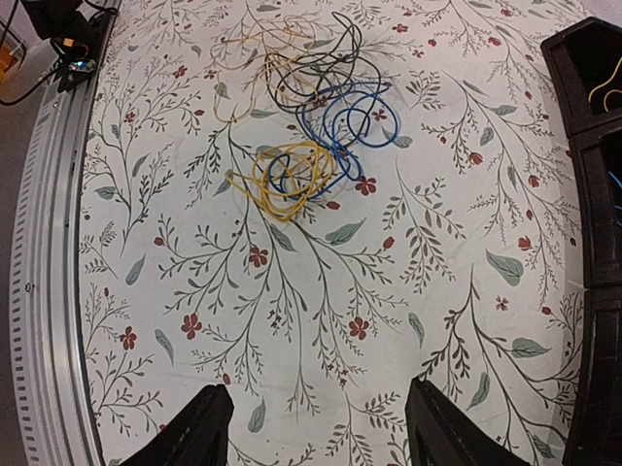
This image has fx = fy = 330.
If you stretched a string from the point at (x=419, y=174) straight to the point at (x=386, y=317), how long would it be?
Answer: 111 mm
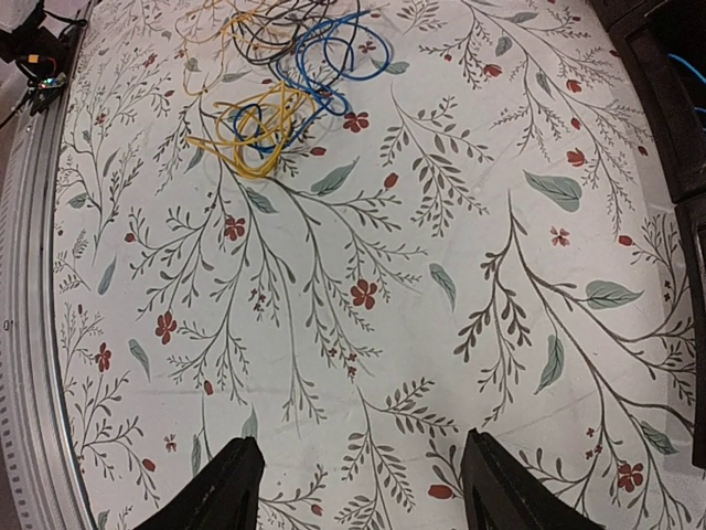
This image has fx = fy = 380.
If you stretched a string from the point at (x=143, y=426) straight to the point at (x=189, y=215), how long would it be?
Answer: 137 mm
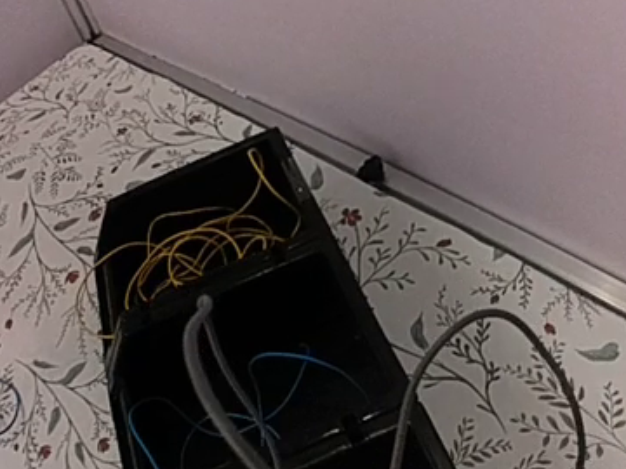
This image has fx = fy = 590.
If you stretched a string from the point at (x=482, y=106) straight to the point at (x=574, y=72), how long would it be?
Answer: 87 mm
